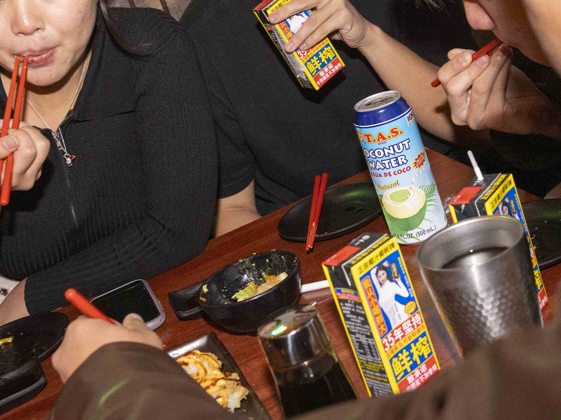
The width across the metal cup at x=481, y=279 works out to 8 cm.
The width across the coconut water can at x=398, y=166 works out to 6 cm.
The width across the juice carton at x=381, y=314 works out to 6 cm.
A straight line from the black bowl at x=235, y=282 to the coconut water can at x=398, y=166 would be 23 cm long.
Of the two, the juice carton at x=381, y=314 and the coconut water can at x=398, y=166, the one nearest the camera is the juice carton.
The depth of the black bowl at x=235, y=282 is 101 cm.
